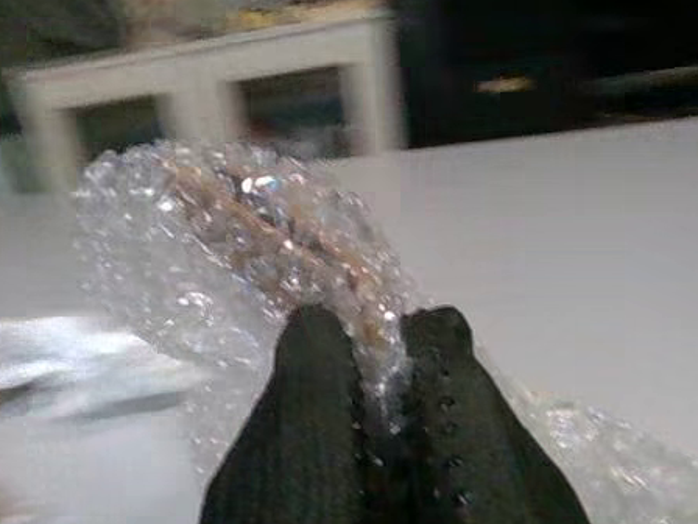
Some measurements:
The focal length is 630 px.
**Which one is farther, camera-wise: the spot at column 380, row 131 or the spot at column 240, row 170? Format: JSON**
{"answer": "spot at column 380, row 131"}

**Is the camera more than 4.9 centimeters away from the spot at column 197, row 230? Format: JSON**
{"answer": true}

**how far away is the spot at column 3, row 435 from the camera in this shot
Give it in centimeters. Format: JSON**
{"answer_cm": 26.9}

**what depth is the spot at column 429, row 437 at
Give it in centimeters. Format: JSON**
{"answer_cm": 6.8}

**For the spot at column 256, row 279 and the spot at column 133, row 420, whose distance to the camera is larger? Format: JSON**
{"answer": "spot at column 133, row 420"}

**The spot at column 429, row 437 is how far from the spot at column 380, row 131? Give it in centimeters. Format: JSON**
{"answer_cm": 110.0}

